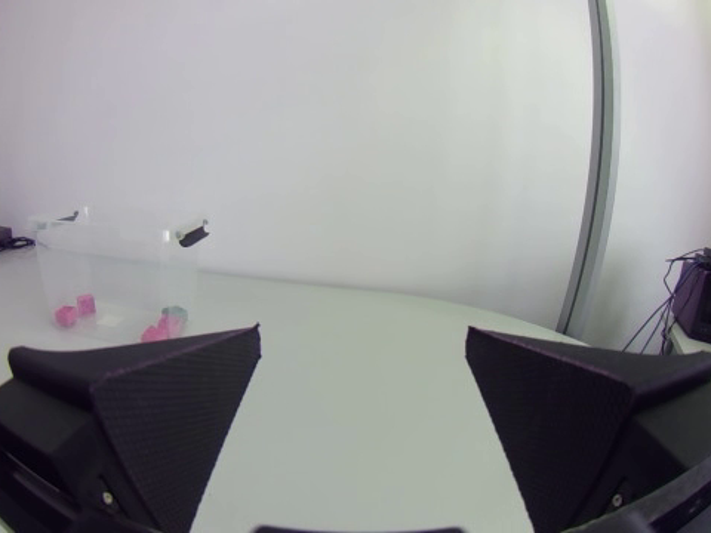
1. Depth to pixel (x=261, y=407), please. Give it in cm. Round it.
35
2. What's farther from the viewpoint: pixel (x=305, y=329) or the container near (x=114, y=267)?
pixel (x=305, y=329)
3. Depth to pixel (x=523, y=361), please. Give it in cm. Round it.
7
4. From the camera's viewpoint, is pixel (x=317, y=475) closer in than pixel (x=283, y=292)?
yes
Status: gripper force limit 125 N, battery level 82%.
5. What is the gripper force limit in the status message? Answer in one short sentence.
The gripper force limit is 125 N.
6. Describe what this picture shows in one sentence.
Two dark gripper fingers reach over a mostly empty white table, with a clear plastic bin holding a few pink and teal pieces on the left and some dark cables on the right.
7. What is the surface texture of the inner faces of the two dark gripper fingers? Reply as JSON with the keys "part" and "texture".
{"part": "inner faces of the gripper fingers", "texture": "finely ridged"}
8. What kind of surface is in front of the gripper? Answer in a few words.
A plain white tabletop
